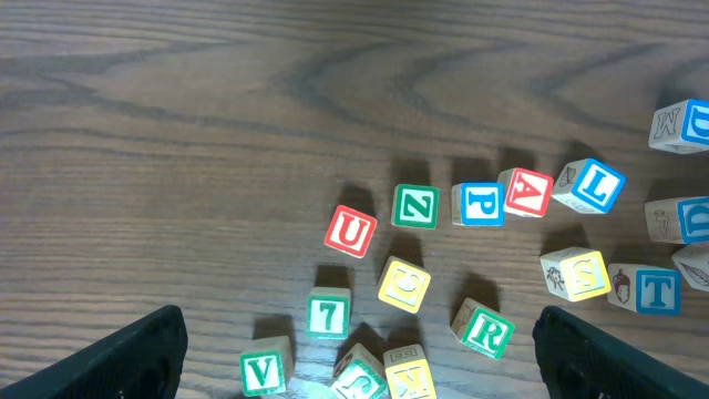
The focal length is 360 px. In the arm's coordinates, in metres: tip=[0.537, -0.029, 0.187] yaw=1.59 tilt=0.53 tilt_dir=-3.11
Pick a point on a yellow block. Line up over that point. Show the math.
Yellow block: pixel (584, 272)
Spot straight below the gripper: (357, 260)
Error right in the image ≈ 0.160 m
Error up in the image ≈ -0.004 m
Image right, in the arm's axes = (cos(yaw), sin(yaw)) = (cos(1.59), sin(1.59)) = (-0.019, 1.000)
Image up, in the arm's axes = (-sin(yaw), cos(yaw)) = (-1.000, -0.019)
Move = error right × image right + error up × image up = 0.160 × (-0.019, 1.000) + (-0.004) × (-1.000, -0.019) = (0.001, 0.160) m
Target = tip + move = (0.537, -0.029) + (0.001, 0.160) = (0.538, 0.131) m
Distance to move = √(0.001² + 0.160²) = 0.160 m
Lined up before the move (within 0.02 m)? 0.160 ≥ 0.02, so no
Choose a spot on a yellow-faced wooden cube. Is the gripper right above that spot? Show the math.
Yellow-faced wooden cube: pixel (404, 280)
Spot straight below the gripper: (357, 260)
Error right in the image ≈ 0.034 m
Error up in the image ≈ -0.012 m
Image right, in the arm's axes = (cos(yaw), sin(yaw)) = (cos(1.59), sin(1.59)) = (-0.019, 1.000)
Image up, in the arm's axes = (-sin(yaw), cos(yaw)) = (-1.000, -0.019)
Move = error right × image right + error up × image up = 0.034 × (-0.019, 1.000) + (-0.012) × (-1.000, -0.019) = (0.011, 0.034) m
Target = tip + move = (0.537, -0.029) + (0.011, 0.034) = (0.548, 0.005) m
Distance to move = √(0.011² + 0.034²) = 0.036 m
Lined up (within 0.02 m)? 0.036 ≥ 0.02, so no
